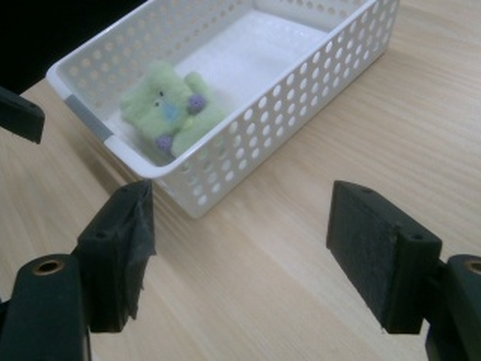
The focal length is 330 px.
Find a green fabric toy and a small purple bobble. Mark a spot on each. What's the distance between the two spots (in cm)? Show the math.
Green fabric toy: pixel (170, 109), depth: about 29.4 cm
Small purple bobble: pixel (197, 101), depth: about 29.0 cm
Difference across the image: about 2.5 cm
Depth difference = 29.4 - 29.0 = 0.4 cm
Total distance = sqrt(difference across the image^2 + depth difference^2) = sqrt(2.5^2 + 0.4^2) = 2.5 cm
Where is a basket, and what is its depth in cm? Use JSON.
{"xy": [277, 51], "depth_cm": 37.7}
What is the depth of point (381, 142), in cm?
27.5
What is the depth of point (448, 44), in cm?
31.4
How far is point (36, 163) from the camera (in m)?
0.378
